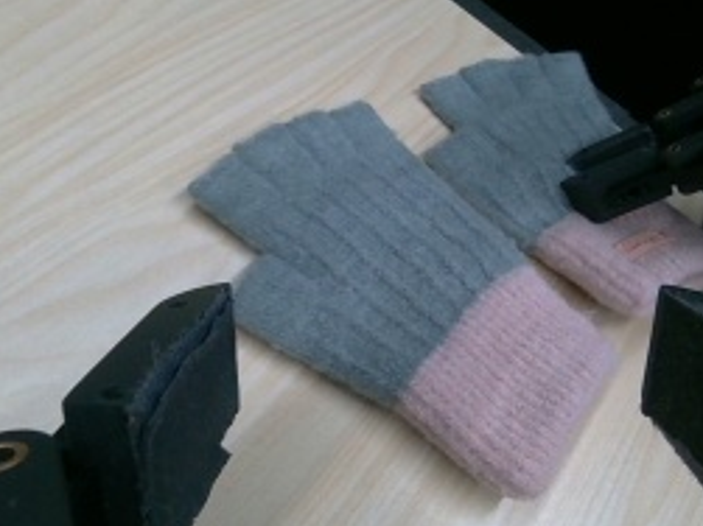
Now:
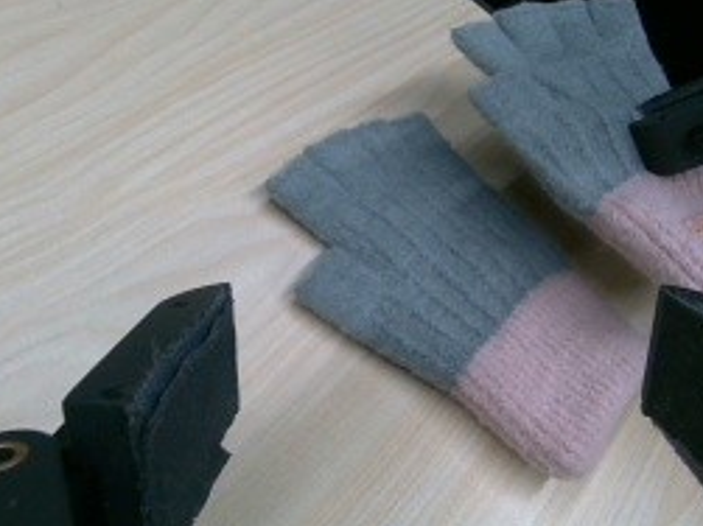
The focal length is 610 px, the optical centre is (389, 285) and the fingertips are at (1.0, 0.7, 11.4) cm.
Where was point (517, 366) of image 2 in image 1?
[465, 378]
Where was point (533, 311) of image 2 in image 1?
[484, 316]
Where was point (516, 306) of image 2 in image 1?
[465, 310]
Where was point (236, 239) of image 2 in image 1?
[157, 250]
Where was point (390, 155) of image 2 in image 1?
[329, 149]
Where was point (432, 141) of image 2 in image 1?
[376, 132]
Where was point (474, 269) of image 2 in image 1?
[420, 272]
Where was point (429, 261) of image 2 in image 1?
[371, 265]
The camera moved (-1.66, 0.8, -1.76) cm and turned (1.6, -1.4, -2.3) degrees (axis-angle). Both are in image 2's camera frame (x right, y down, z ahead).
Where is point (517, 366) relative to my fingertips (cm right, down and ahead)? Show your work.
Same point in image 1: (465, 378)
Lens distortion: small
Corrected for the turn = (465, 378) rotated by (-1.6, 1.4, 2.3) degrees = (476, 399)
Disparity in x = 476 − 517 = -41 px
Pixels from centre = 476 − 389 = 87 px
Depth = (focal length × move right − pixels from centre × move ahead) ÷ disparity = (610 × (-1.66) − 87 × (-1.76)) ÷ (-41) = (-1012.6 − (-153.12)) ÷ (-41) = -859.48 ÷ (-41) = 21.0 cm
Right of the camera = (x − centre x) × depth ÷ focal length = (517 − 389) × 21.0 ÷ 610 = 4.4 cm
Down from the camera = (y − centre y) × depth ÷ focal length = (366 − 285) × 21.0 ÷ 610 = 2.8 cm
Offset = (right, down, depth) − fingertips = (4.4, 2.8, 21.0) − (1.0, 0.7, 11.4) = (3.4, 2.1, 9.6) cm
Is that point where the fingertips would close? no
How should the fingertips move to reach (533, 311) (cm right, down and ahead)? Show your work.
Same point in image 1: (484, 316)
Lens distortion: small
Corrected for the turn = (484, 316) rotated by (-1.6, 1.4, 2.3) degrees = (498, 337)
Disparity in x = 498 − 533 = -35 px
Pixels from centre = 498 − 389 = 109 px
Depth = (focal length × move right − pixels from centre × move ahead) ÷ disparity = (610 × (-1.66) − 109 × (-1.76)) ÷ (-35) = (-1012.6 − (-191.84)) ÷ (-35) = -820.76 ÷ (-35) = 23.5 cm
Right of the camera = (x − centre x) × depth ÷ focal length = (533 − 389) × 23.5 ÷ 610 = 5.5 cm
Down from the camera = (y − centre y) × depth ÷ focal length = (311 − 285) × 23.5 ÷ 610 = 1.0 cm
Offset = (right, down, depth) − fingertips = (5.5, 1.0, 23.5) − (1.0, 0.7, 11.4) = (4.5, 0.3, 12.1) cm
Is that point where the fingertips would close? no
